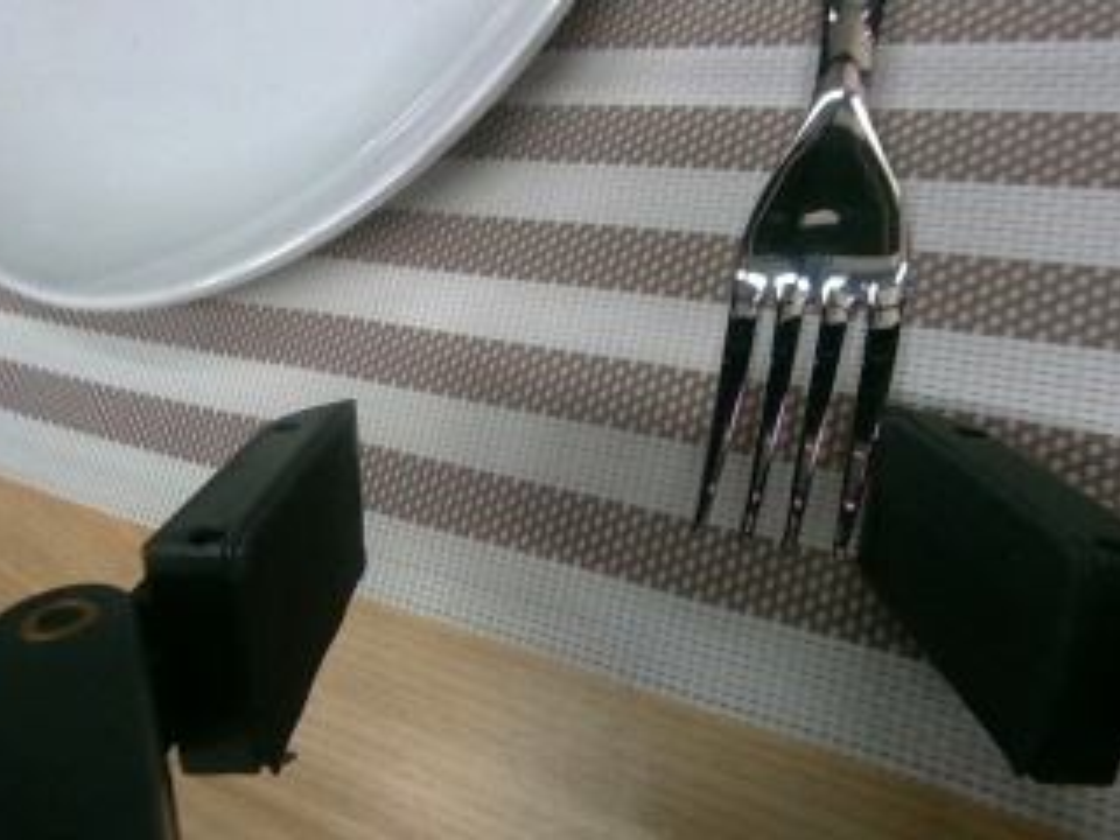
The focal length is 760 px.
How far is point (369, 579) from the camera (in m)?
0.134
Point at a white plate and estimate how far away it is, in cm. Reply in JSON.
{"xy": [155, 141], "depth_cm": 17.0}
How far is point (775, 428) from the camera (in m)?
0.111
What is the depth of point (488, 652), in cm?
12.3
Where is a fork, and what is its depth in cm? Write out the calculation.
Location: (824, 246)
Endpoints: (740, 257), (905, 288)
Apparent size = √((905 - 740)² + (288 - 257)²) = 168 px
Real size ≈ 2.3 cm
Distance from the camera = focal length × real size / apparent size = 760 × 2.3 / 168 = 10.4 cm
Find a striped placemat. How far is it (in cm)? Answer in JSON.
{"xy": [505, 313], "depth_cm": 13.4}
